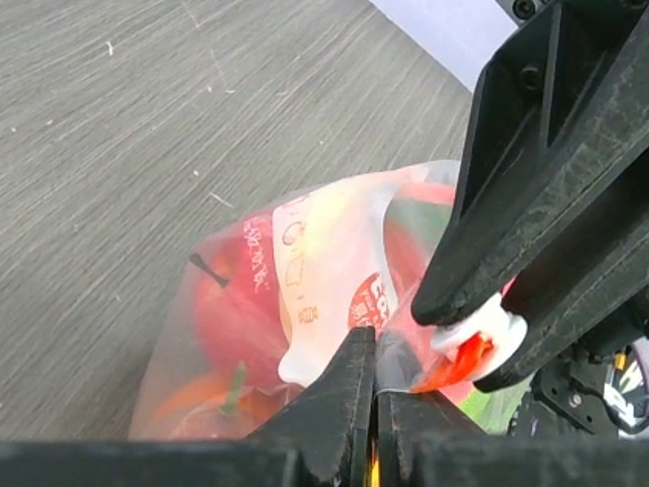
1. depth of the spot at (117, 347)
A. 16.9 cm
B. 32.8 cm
B
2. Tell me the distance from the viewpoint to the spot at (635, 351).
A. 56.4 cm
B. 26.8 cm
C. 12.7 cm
A
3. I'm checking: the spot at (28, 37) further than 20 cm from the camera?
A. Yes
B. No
A
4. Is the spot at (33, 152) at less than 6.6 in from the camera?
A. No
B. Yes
A
